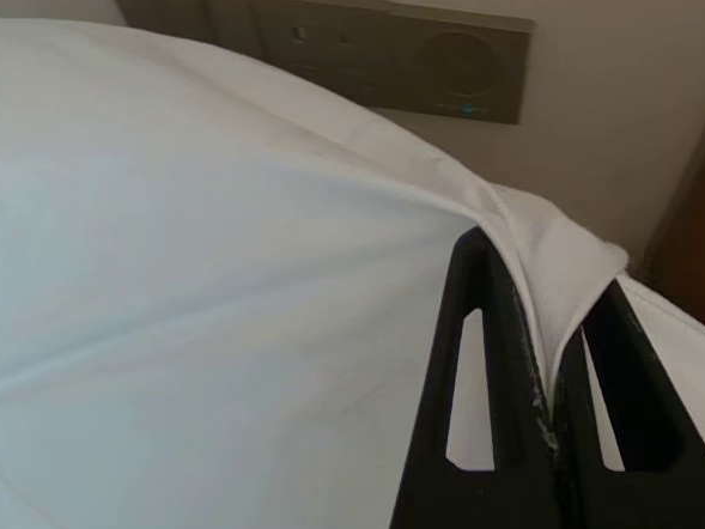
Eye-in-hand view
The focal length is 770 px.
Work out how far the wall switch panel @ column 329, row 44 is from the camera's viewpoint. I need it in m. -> approx. 0.518 m
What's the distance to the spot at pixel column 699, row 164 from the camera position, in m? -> approx. 0.542 m
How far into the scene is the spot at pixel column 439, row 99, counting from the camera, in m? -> approx. 0.543 m
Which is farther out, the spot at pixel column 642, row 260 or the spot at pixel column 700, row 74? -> the spot at pixel column 642, row 260
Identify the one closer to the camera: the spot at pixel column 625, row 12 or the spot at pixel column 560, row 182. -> the spot at pixel column 625, row 12
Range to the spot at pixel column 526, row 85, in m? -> approx. 0.515 m
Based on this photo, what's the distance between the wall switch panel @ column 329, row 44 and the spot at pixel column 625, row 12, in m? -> approx. 0.192 m
